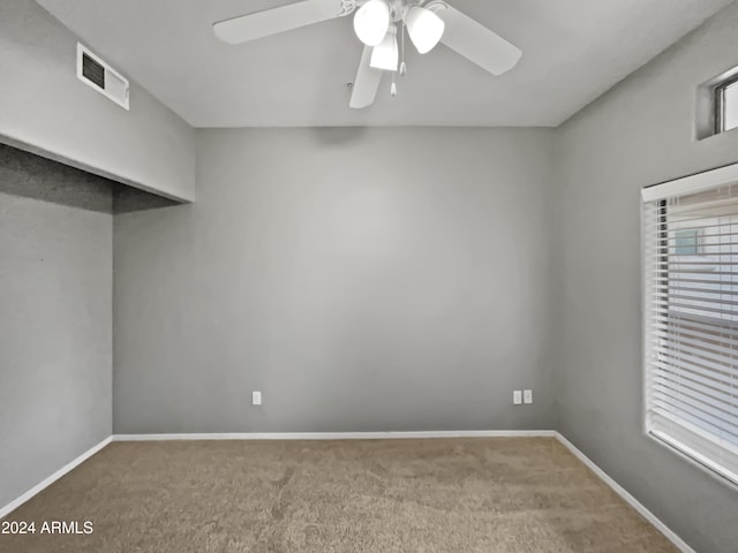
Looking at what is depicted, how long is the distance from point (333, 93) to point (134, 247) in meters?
2.11

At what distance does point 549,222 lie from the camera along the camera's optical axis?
3.23 m

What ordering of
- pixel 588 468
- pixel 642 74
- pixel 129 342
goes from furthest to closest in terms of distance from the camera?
1. pixel 129 342
2. pixel 588 468
3. pixel 642 74

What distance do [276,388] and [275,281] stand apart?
91 cm

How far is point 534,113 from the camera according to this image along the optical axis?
2.90 meters

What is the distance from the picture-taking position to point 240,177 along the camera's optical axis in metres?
3.21

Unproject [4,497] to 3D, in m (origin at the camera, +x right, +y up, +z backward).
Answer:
(-2.16, -1.31, -2.25)

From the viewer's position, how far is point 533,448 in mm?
2977

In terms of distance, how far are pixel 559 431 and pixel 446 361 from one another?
1.10m

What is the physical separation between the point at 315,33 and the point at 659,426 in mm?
2850

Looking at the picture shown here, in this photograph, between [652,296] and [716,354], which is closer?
[716,354]

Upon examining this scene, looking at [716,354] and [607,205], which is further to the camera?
[607,205]

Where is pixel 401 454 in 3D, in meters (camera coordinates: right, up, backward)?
(0.25, -1.36, -2.90)

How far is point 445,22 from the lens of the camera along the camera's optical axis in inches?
54.3

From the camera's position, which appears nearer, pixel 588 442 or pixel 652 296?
pixel 652 296

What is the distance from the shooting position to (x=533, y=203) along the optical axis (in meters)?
3.22

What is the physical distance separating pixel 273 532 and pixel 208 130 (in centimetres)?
300

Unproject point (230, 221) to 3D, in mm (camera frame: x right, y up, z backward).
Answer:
(-1179, 465, -3215)

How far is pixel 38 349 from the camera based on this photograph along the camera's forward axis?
8.19ft

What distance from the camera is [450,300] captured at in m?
3.21

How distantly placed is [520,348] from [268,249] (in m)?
2.30

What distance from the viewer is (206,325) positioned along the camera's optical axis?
321 cm

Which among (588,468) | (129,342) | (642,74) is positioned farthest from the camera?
(129,342)
